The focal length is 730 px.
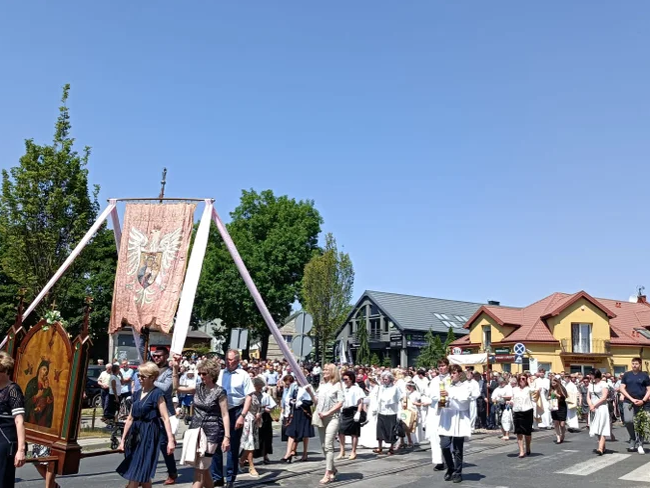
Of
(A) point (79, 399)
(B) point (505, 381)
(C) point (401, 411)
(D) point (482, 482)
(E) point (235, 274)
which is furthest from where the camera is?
(E) point (235, 274)

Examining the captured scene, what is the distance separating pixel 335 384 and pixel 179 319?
8.93ft

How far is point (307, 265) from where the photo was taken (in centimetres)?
4985

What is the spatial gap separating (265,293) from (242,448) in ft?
140

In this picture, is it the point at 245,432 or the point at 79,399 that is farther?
the point at 245,432

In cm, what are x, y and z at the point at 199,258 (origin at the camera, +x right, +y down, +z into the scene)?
(-207, 24, 1188)

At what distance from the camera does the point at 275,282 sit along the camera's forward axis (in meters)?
55.4

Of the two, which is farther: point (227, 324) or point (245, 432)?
point (227, 324)

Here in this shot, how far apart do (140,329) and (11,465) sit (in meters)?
5.68

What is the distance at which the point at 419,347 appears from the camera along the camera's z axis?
65561 mm

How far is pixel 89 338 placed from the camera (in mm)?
8025

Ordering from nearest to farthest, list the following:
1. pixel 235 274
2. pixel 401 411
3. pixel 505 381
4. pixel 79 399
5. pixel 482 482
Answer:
pixel 79 399 < pixel 482 482 < pixel 401 411 < pixel 505 381 < pixel 235 274

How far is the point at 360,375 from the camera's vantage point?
16.8 metres

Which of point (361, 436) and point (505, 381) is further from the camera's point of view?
point (505, 381)

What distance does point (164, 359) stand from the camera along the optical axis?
31.1 ft

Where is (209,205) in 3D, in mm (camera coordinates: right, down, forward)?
(-1937, -636, 12125)

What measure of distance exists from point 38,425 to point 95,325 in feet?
131

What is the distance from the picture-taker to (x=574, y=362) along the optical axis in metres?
54.0

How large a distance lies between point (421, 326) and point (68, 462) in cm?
6074

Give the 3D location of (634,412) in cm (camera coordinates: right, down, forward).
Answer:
(688, 375, 1619)

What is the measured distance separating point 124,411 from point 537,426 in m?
15.0

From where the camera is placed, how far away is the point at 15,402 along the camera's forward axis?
6.54m

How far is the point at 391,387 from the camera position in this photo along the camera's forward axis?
600 inches
